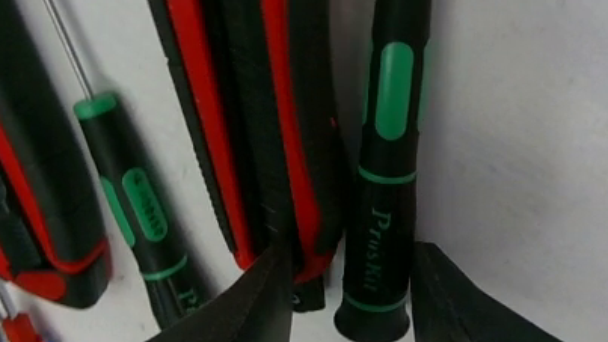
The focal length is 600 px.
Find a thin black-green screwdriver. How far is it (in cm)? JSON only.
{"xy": [119, 155], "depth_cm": 14.9}
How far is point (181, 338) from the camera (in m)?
0.086
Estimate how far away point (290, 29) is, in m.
0.107
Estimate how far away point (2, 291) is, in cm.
19.5
